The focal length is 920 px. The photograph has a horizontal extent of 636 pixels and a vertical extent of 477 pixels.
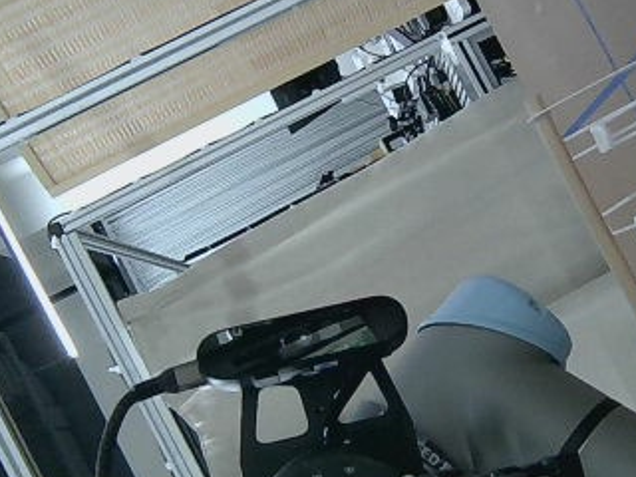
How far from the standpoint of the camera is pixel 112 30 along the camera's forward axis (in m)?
1.818

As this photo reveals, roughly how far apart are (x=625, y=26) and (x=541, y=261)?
0.989 m

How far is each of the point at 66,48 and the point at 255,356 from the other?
155.7 centimetres

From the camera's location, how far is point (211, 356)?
383 mm

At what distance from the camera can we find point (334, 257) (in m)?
1.884

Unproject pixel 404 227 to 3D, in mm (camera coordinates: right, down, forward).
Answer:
(176, -22, 1860)

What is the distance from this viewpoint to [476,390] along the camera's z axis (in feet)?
1.605

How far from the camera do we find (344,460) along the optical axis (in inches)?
14.44

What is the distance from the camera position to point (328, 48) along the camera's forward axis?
6.145 ft

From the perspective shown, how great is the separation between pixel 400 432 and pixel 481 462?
10.8 cm

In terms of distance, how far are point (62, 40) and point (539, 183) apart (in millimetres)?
959

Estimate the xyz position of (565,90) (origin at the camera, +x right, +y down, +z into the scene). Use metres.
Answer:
(0.323, -0.194, 1.178)

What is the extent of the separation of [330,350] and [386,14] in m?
1.543

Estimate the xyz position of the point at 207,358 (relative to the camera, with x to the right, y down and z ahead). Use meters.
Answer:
(-0.045, 0.049, 0.383)

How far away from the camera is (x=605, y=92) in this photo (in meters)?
1.038

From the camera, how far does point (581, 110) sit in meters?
1.156

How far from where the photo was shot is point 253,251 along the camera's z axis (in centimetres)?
191.4
